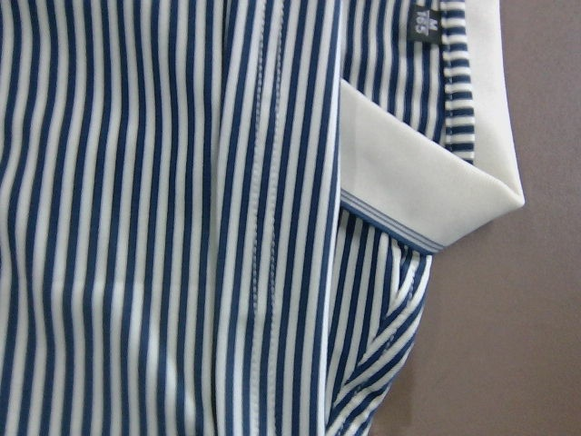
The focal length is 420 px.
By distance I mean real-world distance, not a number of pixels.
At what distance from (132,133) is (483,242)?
0.142 meters

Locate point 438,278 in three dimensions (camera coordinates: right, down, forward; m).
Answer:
(0.059, 0.025, 0.168)

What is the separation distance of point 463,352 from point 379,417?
42 millimetres

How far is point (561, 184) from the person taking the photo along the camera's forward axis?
0.180m

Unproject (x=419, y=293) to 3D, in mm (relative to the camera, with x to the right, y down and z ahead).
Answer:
(48, 29, 156)

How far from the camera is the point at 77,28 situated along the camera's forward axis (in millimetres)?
145

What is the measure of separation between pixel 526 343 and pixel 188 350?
13.5 cm

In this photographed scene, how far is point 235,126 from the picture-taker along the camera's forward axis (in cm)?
14.6

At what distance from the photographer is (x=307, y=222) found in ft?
0.483

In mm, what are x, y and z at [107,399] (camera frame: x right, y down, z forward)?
(-62, 61, 141)

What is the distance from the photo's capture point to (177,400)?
143mm

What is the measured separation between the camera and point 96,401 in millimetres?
141

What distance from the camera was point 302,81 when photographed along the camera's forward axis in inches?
5.89

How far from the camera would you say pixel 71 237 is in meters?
0.141

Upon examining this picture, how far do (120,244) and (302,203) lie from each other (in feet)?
0.213

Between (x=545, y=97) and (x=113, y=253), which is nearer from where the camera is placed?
(x=113, y=253)

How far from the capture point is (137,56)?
0.146m

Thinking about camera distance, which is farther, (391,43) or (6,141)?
(391,43)

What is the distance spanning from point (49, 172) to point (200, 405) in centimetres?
9.5

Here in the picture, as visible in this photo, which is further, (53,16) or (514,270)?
(514,270)

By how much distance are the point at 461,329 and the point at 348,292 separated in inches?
1.99
